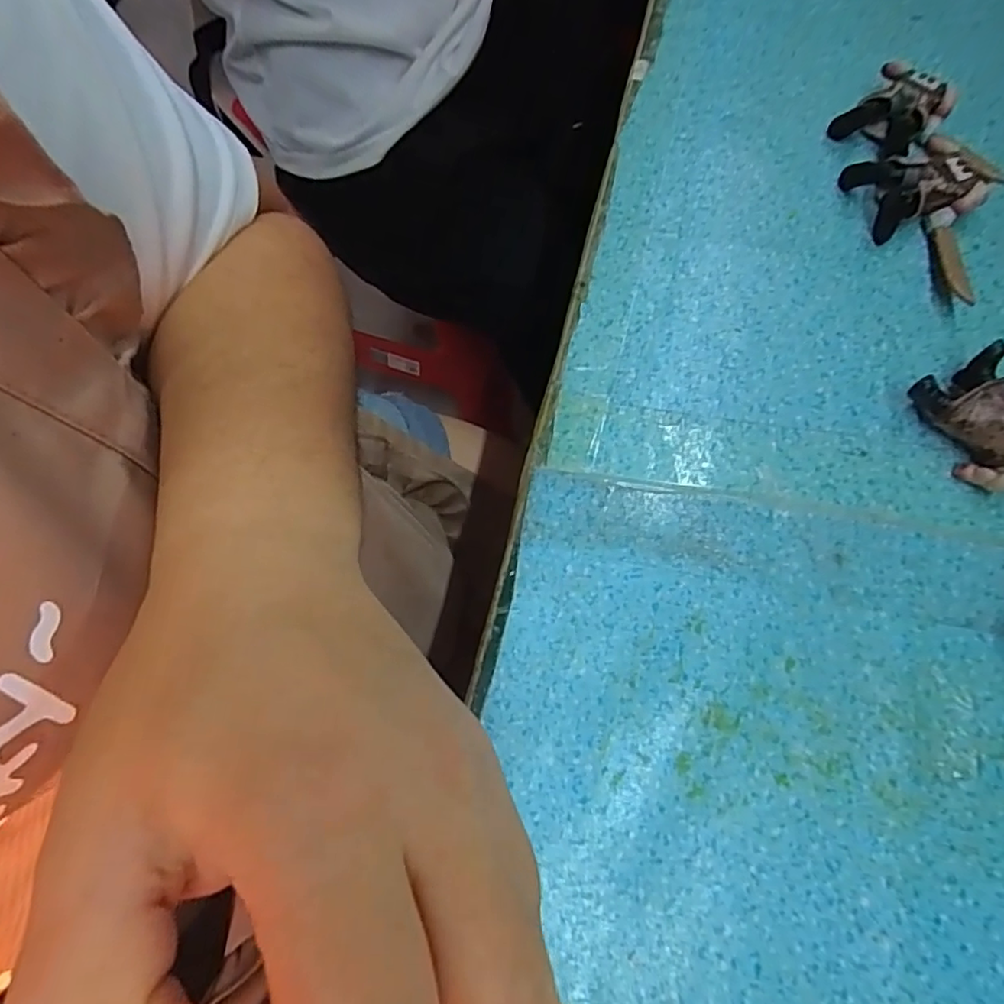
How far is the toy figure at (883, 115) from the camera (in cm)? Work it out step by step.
Edges: (905, 64), (833, 141)
True span ≈ 5.0 cm
Apparent span = √((905 − 833)² + (141 − 64)²) = 105 px
Focal length ≈ 600 px
Distance from the camera = focal length × true span ÷ apparent span = 600 × 5.0 ÷ 105 = 28.6 cm
